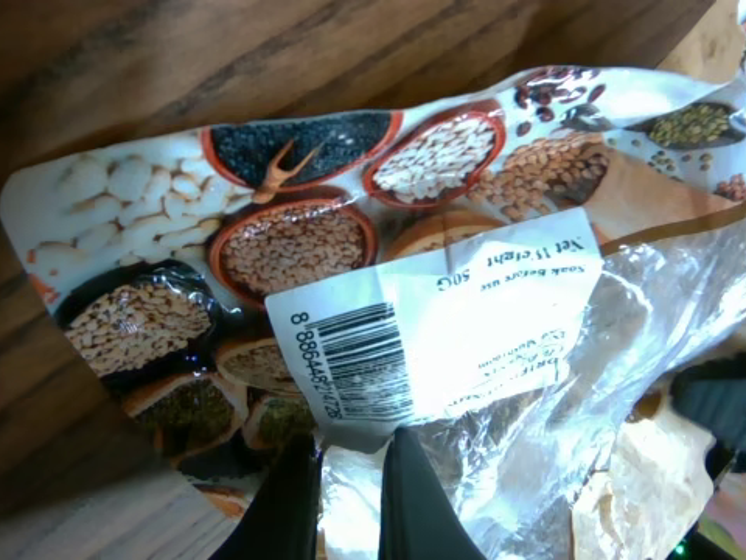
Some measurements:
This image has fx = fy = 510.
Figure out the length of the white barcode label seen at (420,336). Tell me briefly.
5.5 centimeters end to end.
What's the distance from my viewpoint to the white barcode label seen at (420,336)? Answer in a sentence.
It's 8.1 centimeters away.
